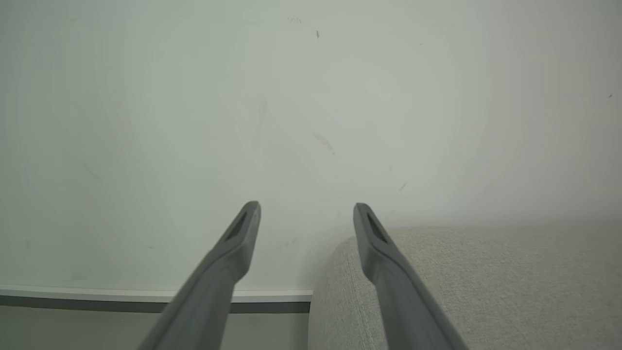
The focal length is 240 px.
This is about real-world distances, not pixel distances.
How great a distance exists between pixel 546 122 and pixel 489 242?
0.30 m

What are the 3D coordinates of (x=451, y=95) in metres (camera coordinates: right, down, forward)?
(0.236, -0.160, 0.387)

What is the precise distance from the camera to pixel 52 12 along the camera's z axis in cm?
30.8

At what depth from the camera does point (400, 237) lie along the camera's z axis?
32.0 centimetres

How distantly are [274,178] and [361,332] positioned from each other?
29.0 centimetres

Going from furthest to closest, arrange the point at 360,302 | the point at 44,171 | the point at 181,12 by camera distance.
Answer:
the point at 44,171
the point at 181,12
the point at 360,302

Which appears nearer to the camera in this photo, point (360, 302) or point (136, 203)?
point (360, 302)

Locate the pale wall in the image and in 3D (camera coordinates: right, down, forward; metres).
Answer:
[292, 97], at (-0.027, -0.150, 0.378)

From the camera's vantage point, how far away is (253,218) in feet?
0.31

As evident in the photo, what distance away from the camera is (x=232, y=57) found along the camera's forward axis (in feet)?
1.15

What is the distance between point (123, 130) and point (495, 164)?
2.186 ft

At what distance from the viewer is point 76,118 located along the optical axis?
14.68 inches

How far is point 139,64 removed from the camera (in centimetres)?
34.6

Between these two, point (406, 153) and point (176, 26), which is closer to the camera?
point (176, 26)

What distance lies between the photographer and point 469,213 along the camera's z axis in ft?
1.62

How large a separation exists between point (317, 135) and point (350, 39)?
0.15 meters

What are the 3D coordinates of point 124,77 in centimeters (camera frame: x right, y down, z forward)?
(-28.0, -17.4, 35.2)

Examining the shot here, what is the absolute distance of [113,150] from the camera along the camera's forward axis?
0.40 m
